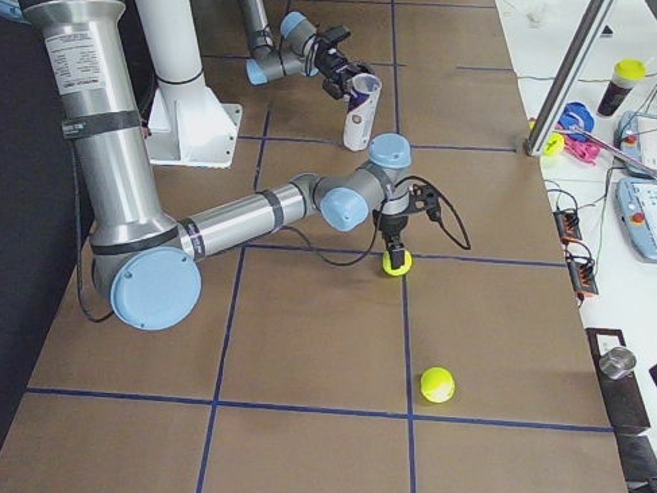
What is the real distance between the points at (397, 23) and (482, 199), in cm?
88.9
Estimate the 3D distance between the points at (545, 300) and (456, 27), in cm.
118.3
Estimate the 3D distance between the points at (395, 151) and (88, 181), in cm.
52.2
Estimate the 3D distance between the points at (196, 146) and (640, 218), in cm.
126.3
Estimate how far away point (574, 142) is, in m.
1.60
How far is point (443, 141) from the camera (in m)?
1.48
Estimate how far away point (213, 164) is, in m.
1.41
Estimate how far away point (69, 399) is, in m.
1.03
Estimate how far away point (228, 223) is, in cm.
86.8
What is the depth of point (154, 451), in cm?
96.8
